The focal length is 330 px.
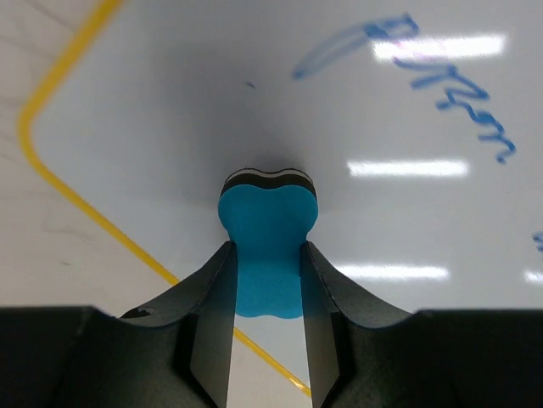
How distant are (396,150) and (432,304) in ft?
0.323

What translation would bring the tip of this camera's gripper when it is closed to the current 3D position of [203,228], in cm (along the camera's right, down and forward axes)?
(-3.6, -0.7, 3.0)

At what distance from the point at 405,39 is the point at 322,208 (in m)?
0.080

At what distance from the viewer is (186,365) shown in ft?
0.189

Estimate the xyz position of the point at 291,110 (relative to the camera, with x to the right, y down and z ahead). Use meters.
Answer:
(0.008, -0.042, 0.142)

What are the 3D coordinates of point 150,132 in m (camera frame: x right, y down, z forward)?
(-0.057, -0.036, 0.154)

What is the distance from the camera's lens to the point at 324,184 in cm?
15.8

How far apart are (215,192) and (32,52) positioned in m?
0.098

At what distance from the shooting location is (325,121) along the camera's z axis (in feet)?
0.468

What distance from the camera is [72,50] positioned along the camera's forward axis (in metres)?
0.139

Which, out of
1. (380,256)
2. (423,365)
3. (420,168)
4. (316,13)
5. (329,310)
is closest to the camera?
(423,365)

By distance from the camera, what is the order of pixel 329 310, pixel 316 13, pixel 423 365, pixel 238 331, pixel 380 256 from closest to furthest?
1. pixel 423 365
2. pixel 329 310
3. pixel 316 13
4. pixel 380 256
5. pixel 238 331

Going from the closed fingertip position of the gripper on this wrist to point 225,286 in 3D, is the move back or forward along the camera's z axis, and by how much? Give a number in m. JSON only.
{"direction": "back", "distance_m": 0.056}

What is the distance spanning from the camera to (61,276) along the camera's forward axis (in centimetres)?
21.0

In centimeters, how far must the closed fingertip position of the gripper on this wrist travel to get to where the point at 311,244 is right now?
2.2

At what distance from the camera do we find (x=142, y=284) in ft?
0.677

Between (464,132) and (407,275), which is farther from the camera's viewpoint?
(407,275)

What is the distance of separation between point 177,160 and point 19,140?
8.1 centimetres

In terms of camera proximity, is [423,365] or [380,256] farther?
[380,256]

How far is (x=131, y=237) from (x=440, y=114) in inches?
6.60

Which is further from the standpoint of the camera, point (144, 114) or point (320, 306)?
point (144, 114)

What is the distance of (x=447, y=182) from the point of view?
0.495 feet

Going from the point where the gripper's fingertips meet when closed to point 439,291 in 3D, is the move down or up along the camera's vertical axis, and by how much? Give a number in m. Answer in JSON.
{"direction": "down", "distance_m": 0.029}

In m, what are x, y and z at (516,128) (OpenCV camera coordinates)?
(0.100, -0.033, 0.136)

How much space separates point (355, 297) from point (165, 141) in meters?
0.115

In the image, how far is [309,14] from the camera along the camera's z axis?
0.123 meters

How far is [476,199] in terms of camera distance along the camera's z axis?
154 mm
